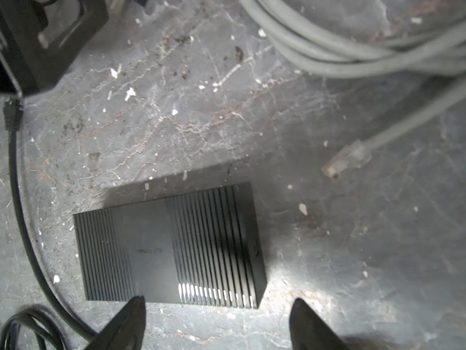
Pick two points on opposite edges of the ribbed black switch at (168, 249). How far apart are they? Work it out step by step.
Real span ≈ 6.5 cm
Edge pixels: (160, 198), (178, 303)
Span in pixels = √((178 − 160)² + (303 − 198)²) = 107 px
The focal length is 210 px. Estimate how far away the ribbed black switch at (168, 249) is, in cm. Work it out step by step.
Distance = focal length × real span ÷ span in pixels = 210 × 6.5 ÷ 107 = 12.8 cm
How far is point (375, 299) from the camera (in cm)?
11.7
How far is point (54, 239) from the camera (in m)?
0.220
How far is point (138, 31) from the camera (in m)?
0.166
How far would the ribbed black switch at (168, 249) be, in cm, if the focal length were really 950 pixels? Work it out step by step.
Distance = focal length × real span ÷ span in pixels = 950 × 6.5 ÷ 107 = 57.7 cm
